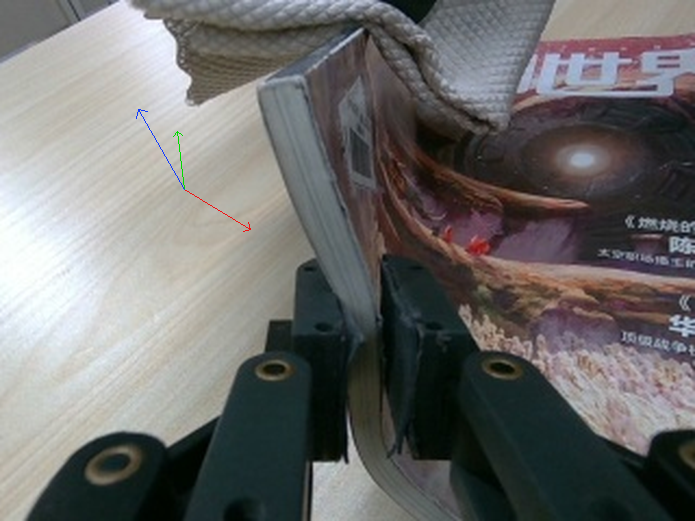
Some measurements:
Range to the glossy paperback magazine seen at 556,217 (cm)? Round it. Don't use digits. Eighteen centimetres.
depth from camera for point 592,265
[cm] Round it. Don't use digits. Seventeen centimetres.
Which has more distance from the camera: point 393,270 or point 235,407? Point 393,270.
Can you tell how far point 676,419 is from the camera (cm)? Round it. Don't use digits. Twelve centimetres.
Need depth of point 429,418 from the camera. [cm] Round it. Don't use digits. Eight centimetres.
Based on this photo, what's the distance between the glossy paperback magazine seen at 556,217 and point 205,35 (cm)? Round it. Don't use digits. Fourteen centimetres.
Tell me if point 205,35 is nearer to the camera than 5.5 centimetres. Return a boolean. False
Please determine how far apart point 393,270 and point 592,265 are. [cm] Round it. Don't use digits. Ten centimetres.
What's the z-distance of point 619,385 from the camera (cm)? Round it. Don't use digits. Thirteen centimetres.
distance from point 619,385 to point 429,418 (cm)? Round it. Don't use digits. Eight centimetres.
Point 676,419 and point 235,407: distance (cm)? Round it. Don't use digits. Eleven centimetres.
